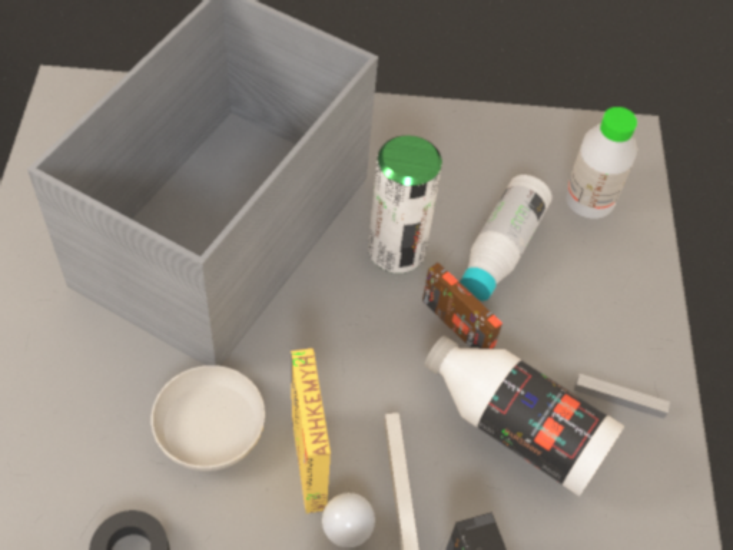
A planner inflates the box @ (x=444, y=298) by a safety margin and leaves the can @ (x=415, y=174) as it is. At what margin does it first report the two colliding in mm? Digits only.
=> 28
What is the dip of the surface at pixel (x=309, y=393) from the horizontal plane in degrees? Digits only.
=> 0
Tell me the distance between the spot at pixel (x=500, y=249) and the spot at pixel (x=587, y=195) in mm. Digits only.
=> 116
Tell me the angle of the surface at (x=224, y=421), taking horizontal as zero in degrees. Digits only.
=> 0
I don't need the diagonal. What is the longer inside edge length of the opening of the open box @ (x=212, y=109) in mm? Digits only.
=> 241
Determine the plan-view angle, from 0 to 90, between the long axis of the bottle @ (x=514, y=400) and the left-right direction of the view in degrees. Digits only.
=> 37
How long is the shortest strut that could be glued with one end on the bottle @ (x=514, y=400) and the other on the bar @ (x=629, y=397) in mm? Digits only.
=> 31
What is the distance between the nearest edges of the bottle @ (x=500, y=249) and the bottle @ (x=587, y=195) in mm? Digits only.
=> 25
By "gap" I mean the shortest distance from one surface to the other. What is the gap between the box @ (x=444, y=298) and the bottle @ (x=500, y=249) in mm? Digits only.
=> 17
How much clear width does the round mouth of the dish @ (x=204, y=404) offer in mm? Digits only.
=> 86
